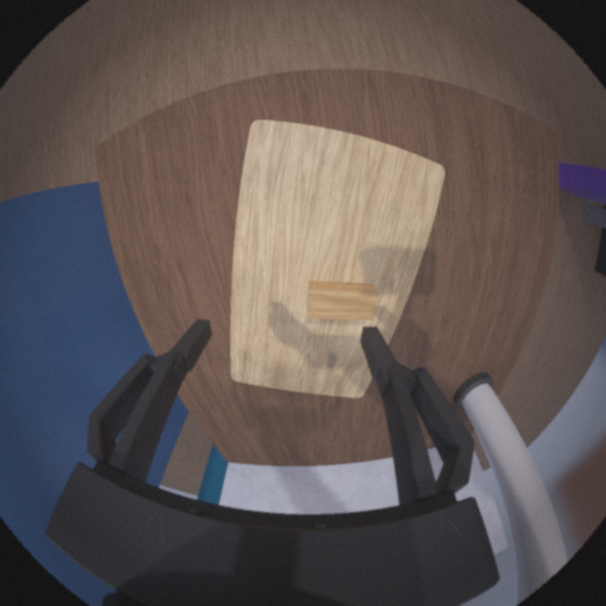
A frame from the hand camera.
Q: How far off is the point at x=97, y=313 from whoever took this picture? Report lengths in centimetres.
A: 37.2 cm
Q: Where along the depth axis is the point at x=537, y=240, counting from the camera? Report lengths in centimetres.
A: 21.4 cm
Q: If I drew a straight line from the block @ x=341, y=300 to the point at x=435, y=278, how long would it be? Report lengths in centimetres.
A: 12.7 cm
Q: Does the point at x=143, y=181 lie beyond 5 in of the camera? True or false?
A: true
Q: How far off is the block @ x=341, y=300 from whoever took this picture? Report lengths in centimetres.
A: 24.6 cm
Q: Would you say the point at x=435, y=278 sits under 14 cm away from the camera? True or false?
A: false
